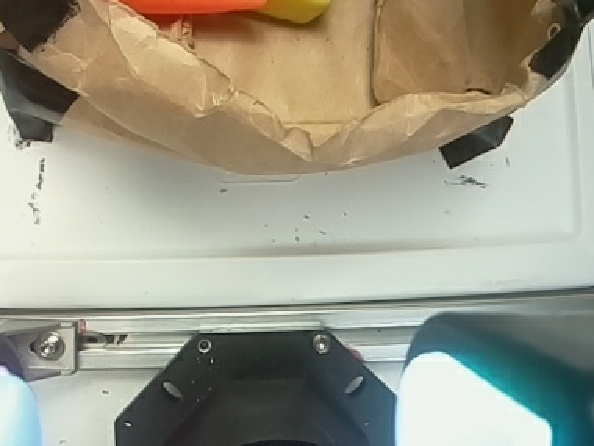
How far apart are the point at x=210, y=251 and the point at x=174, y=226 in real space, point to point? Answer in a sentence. The segment joining the point at x=210, y=251 and the point at x=174, y=226 has a length of 23 millimetres.
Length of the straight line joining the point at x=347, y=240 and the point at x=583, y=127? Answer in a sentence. A string stretched from the point at x=347, y=240 to the point at x=583, y=127 would measure 152 millimetres.
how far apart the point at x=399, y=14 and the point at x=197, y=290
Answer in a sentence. Between the point at x=399, y=14 and the point at x=197, y=290, the distance is 189 millimetres.
